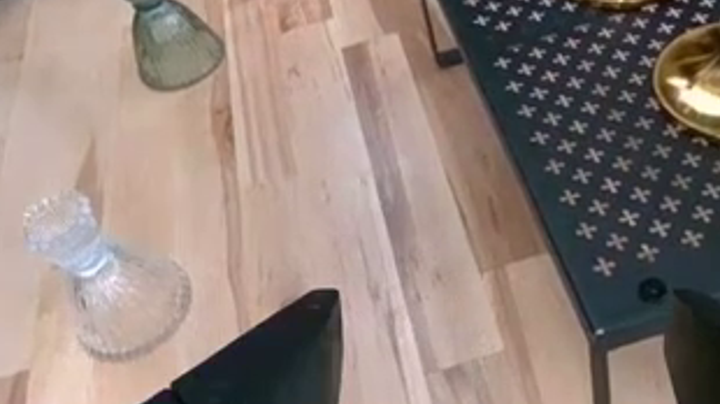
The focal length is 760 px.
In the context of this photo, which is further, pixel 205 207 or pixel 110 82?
pixel 110 82

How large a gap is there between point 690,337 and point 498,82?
9.18 inches

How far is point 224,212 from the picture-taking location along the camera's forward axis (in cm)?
50.1

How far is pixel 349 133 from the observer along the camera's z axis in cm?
51.6

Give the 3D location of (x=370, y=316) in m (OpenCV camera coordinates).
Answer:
(0.007, 0.064, 0.422)

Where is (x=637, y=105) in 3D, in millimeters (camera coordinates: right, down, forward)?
(110, -38, 287)

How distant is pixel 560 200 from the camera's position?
0.268 meters

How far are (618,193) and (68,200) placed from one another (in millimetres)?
284

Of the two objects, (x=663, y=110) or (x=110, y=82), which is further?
(x=110, y=82)

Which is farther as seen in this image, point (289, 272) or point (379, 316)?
point (289, 272)

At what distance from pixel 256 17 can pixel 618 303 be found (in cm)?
46.4

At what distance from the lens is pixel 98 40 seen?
0.663 meters

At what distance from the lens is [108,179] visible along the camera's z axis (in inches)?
21.63

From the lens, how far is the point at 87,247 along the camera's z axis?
0.409 meters

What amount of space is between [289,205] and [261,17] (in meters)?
0.209

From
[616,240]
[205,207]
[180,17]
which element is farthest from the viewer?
[180,17]

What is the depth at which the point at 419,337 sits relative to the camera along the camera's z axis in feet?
1.329

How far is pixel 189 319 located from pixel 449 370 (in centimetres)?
16.1

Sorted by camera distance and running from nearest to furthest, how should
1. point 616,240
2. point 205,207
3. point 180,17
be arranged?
point 616,240 < point 205,207 < point 180,17

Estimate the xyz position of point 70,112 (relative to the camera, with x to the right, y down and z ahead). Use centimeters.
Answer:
(-22.1, -6.9, 60.9)

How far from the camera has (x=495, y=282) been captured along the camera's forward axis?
41.3 cm

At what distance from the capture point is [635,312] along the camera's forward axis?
234mm

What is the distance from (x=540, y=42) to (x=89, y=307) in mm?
285
